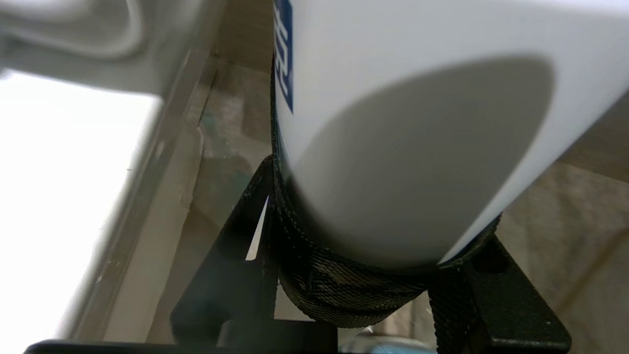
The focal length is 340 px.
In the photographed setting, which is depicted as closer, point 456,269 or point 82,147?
point 456,269

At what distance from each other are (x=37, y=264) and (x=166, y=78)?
74 millimetres

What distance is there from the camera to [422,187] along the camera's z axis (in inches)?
2.31

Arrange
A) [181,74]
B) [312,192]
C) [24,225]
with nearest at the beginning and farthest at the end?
[312,192], [24,225], [181,74]

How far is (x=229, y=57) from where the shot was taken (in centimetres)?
63.6

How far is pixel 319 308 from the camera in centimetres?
9.8

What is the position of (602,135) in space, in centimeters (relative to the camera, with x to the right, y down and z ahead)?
(46.7, -6.7, 53.5)

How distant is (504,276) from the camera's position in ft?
0.255

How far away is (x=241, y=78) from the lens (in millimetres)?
651

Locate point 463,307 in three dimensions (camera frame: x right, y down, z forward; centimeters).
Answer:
(3.4, 3.0, 7.6)

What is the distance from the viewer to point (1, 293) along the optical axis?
3.53 inches

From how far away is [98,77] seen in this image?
0.112 meters

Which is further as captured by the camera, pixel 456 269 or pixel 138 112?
pixel 138 112

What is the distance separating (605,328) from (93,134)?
0.779 meters

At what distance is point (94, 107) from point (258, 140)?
0.503 meters

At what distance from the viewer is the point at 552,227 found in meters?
0.608

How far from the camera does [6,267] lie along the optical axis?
92 mm

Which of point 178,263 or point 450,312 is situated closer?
point 450,312

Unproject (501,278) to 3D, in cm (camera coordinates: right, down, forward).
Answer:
(4.3, 2.4, 7.7)

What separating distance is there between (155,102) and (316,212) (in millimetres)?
86

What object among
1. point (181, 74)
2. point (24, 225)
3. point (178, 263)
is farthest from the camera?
point (178, 263)

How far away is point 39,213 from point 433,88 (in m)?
0.111
